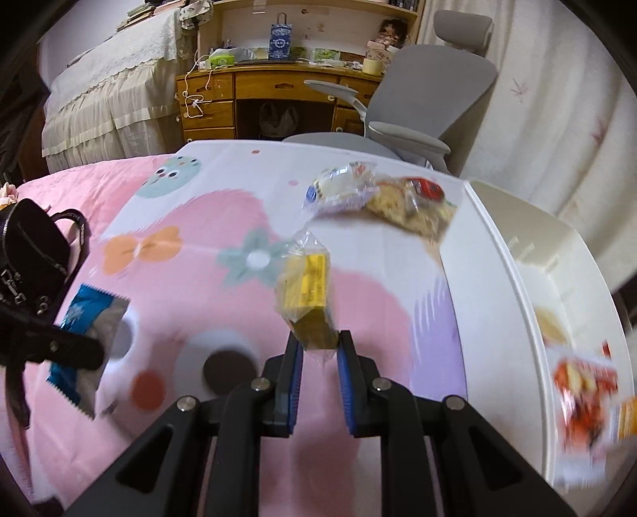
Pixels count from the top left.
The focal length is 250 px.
Q: what depth is the spot at (182, 374) at
A: approximately 14.6cm
Q: What's nearer the camera in this picture, the spot at (229, 97) or the yellow wrapped snack seen at (304, 286)? If something is missing from the image, reply NOT_FOUND.
A: the yellow wrapped snack seen at (304, 286)
Q: Work out how far the white plastic bin seen at (497, 278) is from the camera's viewpoint. If something is missing from the image, reply NOT_FOUND.
A: approximately 13.8cm
